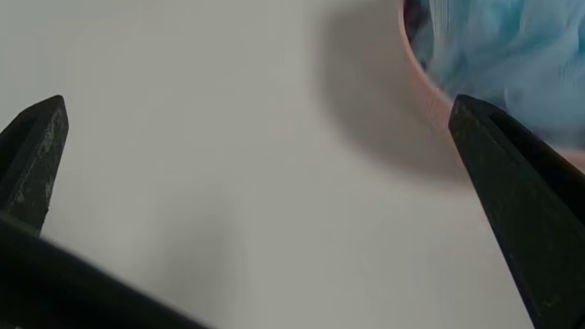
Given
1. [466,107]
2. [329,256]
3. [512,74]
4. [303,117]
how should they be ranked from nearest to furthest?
1. [466,107]
2. [512,74]
3. [329,256]
4. [303,117]

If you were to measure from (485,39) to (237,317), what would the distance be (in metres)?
0.179

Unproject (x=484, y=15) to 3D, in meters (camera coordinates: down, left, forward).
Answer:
(-0.064, -0.081, 0.236)

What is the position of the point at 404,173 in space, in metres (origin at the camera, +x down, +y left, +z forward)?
(0.005, -0.062, 0.312)

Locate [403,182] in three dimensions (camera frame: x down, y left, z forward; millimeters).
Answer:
(9, -61, 310)

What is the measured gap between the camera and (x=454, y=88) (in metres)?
0.260

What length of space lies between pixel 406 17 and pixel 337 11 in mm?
101

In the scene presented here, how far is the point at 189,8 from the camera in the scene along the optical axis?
0.373 meters

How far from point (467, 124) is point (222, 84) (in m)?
0.241

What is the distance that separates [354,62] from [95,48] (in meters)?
0.181

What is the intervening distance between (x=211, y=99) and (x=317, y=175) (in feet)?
0.279

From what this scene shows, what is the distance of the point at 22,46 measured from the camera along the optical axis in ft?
1.196

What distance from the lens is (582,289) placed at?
88mm

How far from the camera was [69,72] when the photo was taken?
1.155 ft

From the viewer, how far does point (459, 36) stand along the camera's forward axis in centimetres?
24.9

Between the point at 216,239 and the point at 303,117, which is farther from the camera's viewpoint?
the point at 303,117

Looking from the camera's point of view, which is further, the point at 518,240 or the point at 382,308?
the point at 382,308

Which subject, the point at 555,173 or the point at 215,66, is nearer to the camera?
the point at 555,173

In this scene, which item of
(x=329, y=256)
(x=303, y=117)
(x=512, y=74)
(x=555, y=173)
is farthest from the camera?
(x=303, y=117)

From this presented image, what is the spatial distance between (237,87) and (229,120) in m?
0.025

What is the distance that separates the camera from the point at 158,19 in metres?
0.370

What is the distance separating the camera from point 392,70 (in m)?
0.343

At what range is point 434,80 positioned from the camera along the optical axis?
264 mm
